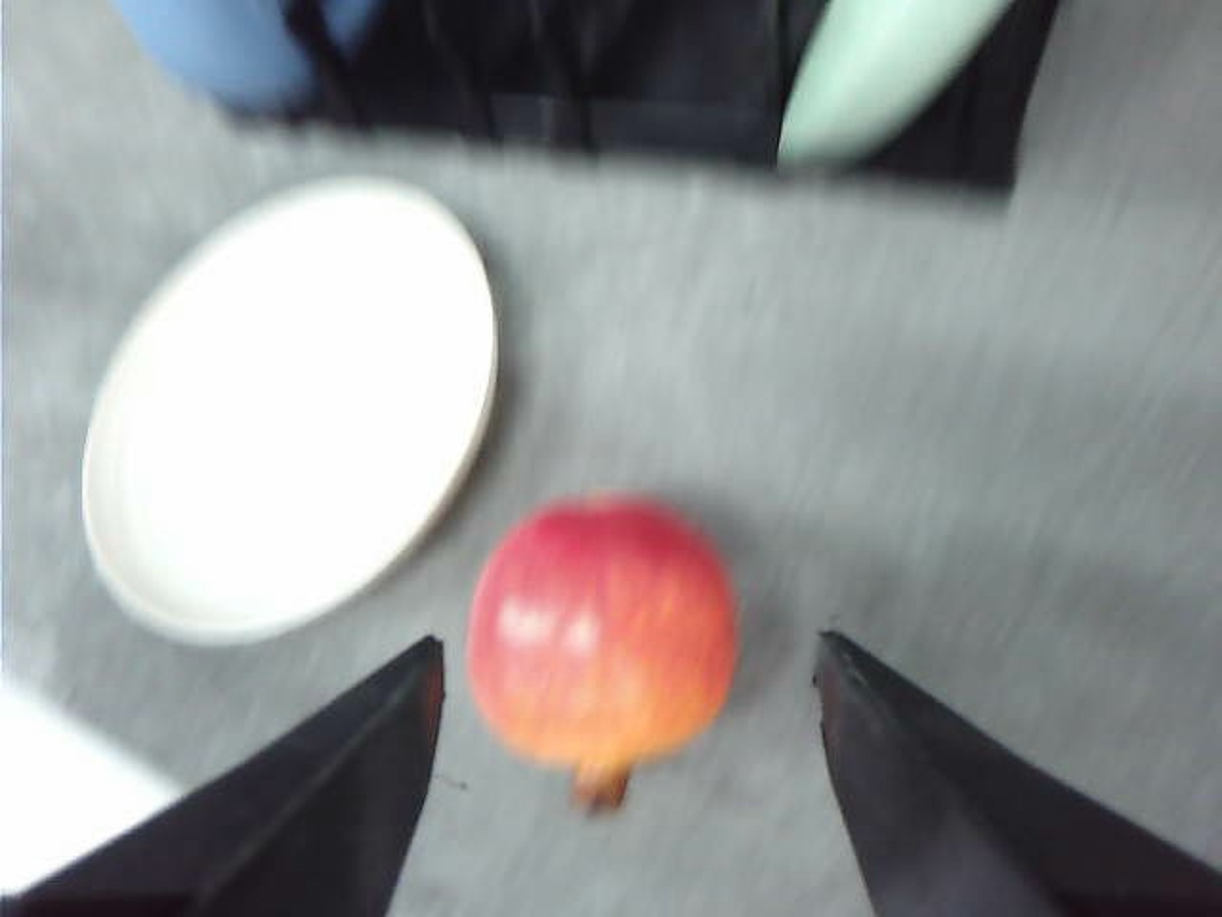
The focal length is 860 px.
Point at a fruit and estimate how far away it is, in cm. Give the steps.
Position in the image: (600, 639)
Edges: (500, 737), (700, 537)
Apparent size = √((700 - 500)² + (737 - 537)²) = 283 px
True size ≈ 7.6 cm
Depth = focal length × true size / apparent size = 860 × 7.6 / 283 = 23.1 cm
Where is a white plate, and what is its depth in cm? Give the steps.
Position in the image: (291, 411)
Edges: (111, 589), (464, 235)
Apparent size = √((464 - 111)² + (589 - 235)²) = 500 px
True size ≈ 20.0 cm
Depth = focal length × true size / apparent size = 860 × 20.0 / 500 = 34.4 cm
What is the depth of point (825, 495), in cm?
28.3
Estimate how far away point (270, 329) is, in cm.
40.7
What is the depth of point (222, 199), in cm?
45.8
